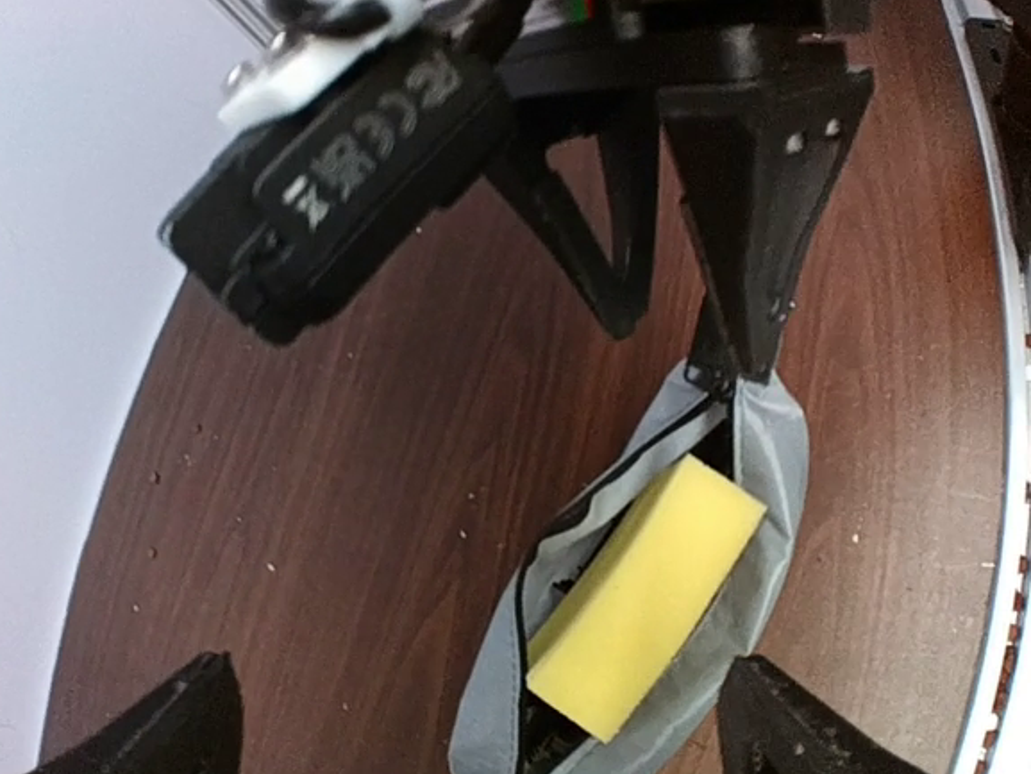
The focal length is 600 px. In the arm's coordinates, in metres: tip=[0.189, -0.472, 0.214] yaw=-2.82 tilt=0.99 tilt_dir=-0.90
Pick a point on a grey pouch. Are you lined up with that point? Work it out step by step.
Grey pouch: at (508, 751)
Spot straight below the gripper: (610, 685)
Offset right in the image ≈ -0.040 m
Offset up in the image ≈ -0.022 m
Image right, in the arm's axes = (cos(yaw), sin(yaw)) = (cos(-2.82), sin(-2.82)) = (-0.949, -0.316)
Image up, in the arm's axes = (-sin(yaw), cos(yaw)) = (0.316, -0.949)
Move = offset right × image right + offset up × image up = -0.040 × (-0.949, -0.316) + (-0.022) × (0.316, -0.949) = (0.031, 0.034) m
Target = tip + move = (0.189, -0.472) + (0.031, 0.034) = (0.220, -0.438) m
Length of the move = √(0.031² + 0.034²) = 0.046 m
Lined up (within 0.02 m)? 0.046 ≥ 0.02, so no
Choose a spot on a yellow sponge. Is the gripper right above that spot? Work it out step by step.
Yellow sponge: at (628, 617)
Spot straight below the gripper: (610, 685)
Offset right in the image ≈ 0.006 m
Offset up in the image ≈ 0.020 m
Image right, in the arm's axes = (cos(yaw), sin(yaw)) = (cos(-2.82), sin(-2.82)) = (-0.949, -0.316)
Image up, in the arm's axes = (-sin(yaw), cos(yaw)) = (0.316, -0.949)
Move = offset right × image right + offset up × image up = 0.006 × (-0.949, -0.316) + 0.020 × (0.316, -0.949) = (0.001, -0.021) m
Target = tip + move = (0.189, -0.472) + (0.001, -0.021) = (0.190, -0.493) m
Length of the move = √(0.001² + (-0.021)²) = 0.021 m
Lined up (within 0.02 m)? 0.021 ≥ 0.02, so no
